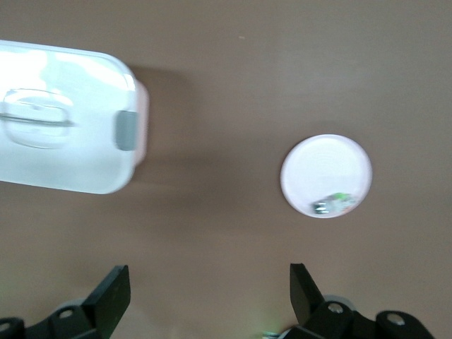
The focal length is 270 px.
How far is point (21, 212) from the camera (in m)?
0.672
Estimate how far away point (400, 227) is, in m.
0.613
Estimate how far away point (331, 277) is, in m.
0.649
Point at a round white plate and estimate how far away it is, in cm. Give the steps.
Pixel: (327, 165)
Endpoints: (280, 176), (371, 176)
Size in pixels = 371 - 280 = 91 px
Real size ~ 19.4 cm
Depth = focal length * real size / size in pixels = 270 * 19.4 / 91 = 57.6 cm
